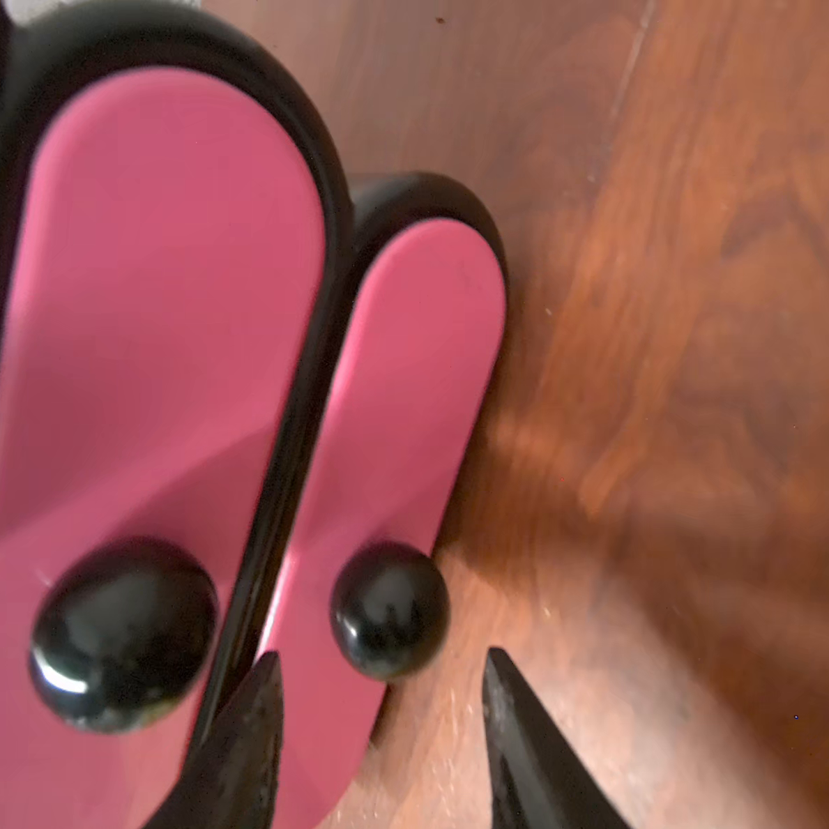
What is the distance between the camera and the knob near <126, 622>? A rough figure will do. Approximately 75 millimeters.
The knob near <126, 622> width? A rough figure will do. I'd put it at 27 millimeters.
